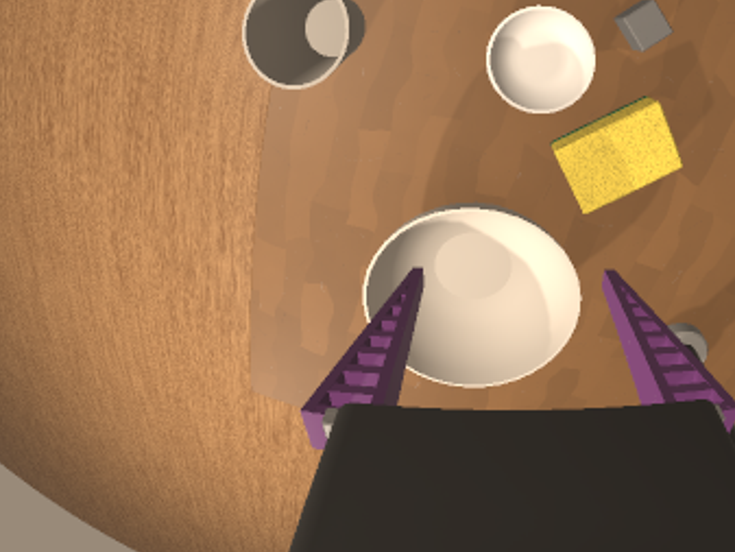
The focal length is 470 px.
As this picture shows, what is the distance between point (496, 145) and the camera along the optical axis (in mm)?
405

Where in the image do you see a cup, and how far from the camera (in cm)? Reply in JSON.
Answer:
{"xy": [299, 31], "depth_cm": 37.8}

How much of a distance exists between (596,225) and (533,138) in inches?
4.48

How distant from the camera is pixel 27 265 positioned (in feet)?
5.710

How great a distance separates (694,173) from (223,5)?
1.110 meters

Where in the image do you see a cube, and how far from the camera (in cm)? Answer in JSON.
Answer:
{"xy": [644, 25], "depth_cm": 28.6}

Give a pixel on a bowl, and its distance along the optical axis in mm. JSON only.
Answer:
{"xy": [539, 60], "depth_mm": 351}

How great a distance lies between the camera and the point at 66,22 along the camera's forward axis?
1.127 meters

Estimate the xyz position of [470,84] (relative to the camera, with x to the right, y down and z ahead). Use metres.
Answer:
(0.088, -0.171, 0.381)

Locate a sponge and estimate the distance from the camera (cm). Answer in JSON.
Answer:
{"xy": [618, 153], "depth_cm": 34.7}

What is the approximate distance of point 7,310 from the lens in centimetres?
199.9

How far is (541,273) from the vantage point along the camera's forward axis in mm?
440

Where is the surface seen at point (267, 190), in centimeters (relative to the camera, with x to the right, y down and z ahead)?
(-10.9, -8.7, 48.7)

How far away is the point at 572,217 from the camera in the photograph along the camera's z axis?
423 millimetres

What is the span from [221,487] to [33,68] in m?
2.037

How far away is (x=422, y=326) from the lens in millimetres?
493

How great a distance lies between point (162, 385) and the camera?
1849 millimetres
